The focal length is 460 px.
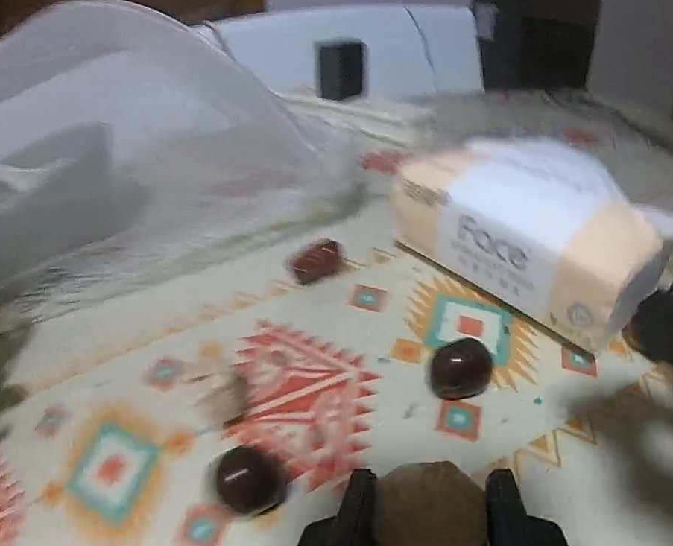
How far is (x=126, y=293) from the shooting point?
10.88 inches

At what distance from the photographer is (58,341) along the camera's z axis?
0.817ft

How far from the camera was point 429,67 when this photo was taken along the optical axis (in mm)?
809

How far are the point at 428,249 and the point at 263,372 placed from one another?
0.371 feet

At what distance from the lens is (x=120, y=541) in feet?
0.478

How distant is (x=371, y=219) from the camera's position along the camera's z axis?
31.5 cm

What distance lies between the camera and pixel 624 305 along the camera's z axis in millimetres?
175

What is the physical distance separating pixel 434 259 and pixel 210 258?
0.139 meters

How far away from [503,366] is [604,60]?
2.038 meters

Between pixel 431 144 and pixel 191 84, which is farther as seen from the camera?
pixel 431 144

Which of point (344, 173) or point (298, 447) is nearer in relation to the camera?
point (298, 447)

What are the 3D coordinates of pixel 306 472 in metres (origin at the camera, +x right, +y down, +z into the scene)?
(-0.014, 0.076, 0.165)

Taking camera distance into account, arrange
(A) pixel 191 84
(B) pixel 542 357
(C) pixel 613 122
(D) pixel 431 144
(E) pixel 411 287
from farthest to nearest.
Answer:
(C) pixel 613 122 → (D) pixel 431 144 → (A) pixel 191 84 → (E) pixel 411 287 → (B) pixel 542 357

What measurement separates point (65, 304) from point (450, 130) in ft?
1.285

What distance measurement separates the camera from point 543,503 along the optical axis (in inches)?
5.51

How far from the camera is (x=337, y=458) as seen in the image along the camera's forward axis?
16.9cm

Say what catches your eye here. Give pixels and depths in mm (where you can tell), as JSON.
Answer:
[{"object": "round brown fuzzy fruit", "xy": [429, 522], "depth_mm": 92}, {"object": "small dark red fruit", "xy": [315, 260], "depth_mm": 252}, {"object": "patterned tablecloth", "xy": [303, 381], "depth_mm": 203}, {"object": "mesh food cover", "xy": [65, 157]}, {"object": "tissue pack", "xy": [528, 239], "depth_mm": 194}]

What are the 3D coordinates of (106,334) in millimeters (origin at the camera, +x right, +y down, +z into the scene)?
(-138, 29, 248)
